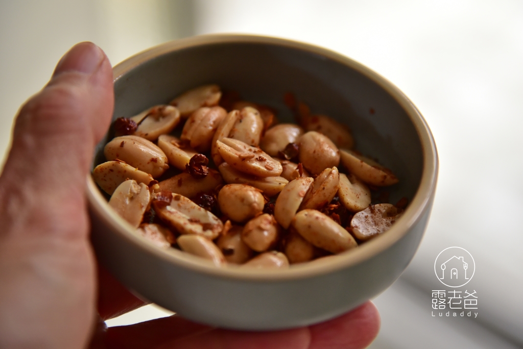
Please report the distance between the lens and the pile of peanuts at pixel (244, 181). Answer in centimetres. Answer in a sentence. The pile of peanuts at pixel (244, 181) lies at roughly 19.2 cm from the camera.
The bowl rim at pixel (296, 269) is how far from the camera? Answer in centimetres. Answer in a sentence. From where the picture was taken, the bowl rim at pixel (296, 269) is about 16.1 cm away.
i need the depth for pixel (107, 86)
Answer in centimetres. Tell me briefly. The image puts pixel (107, 86) at a depth of 18.2 cm.
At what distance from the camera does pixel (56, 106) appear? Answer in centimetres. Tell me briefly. Along the camera's viewing axis, pixel (56, 106) is 16.8 cm out.
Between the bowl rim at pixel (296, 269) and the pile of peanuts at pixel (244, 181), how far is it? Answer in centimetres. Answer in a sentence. The straight-line distance between the pile of peanuts at pixel (244, 181) and the bowl rim at pixel (296, 269) is 3.9 cm.
